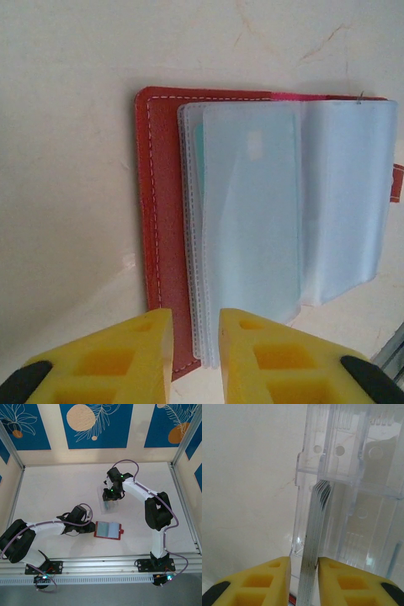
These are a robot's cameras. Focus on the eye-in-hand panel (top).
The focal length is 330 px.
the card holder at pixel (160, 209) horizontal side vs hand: Left.
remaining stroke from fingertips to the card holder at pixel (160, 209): 3 cm.
